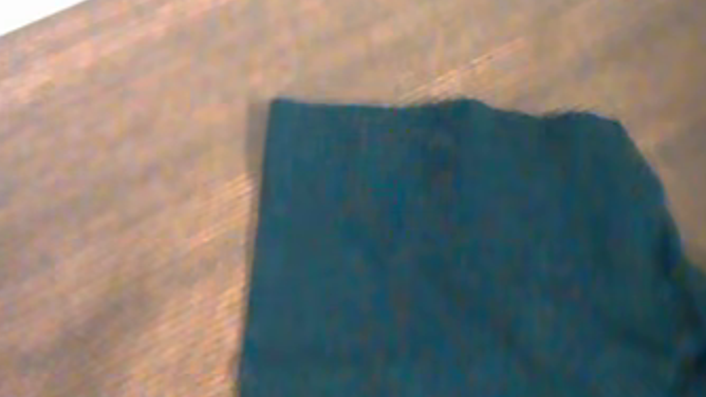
the surface at x=413, y=108 ↔ the surface at x=256, y=81 distance - 54 mm
distance from the surface at x=398, y=277 to the surface at x=525, y=277 - 40 mm
the surface at x=296, y=146 depth (from camera) - 232 mm
